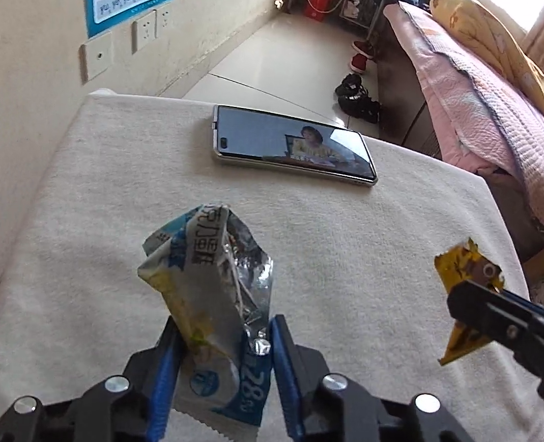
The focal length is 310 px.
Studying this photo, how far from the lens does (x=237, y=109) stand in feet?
0.94

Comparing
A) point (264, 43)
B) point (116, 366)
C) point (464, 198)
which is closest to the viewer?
point (116, 366)

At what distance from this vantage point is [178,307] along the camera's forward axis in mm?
99

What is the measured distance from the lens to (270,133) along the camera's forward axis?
281mm

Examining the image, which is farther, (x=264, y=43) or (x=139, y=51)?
(x=264, y=43)

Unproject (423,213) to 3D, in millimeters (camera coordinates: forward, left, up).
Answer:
(302, -160, 11)

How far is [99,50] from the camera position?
0.49m

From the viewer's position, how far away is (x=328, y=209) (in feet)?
0.86

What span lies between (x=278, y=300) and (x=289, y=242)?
48 millimetres

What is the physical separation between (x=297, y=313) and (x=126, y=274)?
11.4 cm

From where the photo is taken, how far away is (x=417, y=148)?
74.2cm

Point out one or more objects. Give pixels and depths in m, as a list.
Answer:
- phone (293,147): 0.280 m
- cloth-covered table (332,241): 0.241 m
- blue-and-white wrapper (213,302): 0.099 m

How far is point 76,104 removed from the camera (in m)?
0.51

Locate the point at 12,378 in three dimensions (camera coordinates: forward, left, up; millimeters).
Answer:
(118, 149, -90)

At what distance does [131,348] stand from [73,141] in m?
0.18

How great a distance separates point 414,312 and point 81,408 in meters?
0.24

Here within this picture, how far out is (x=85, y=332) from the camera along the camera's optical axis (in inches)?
5.94

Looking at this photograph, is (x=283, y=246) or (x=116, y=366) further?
(x=283, y=246)
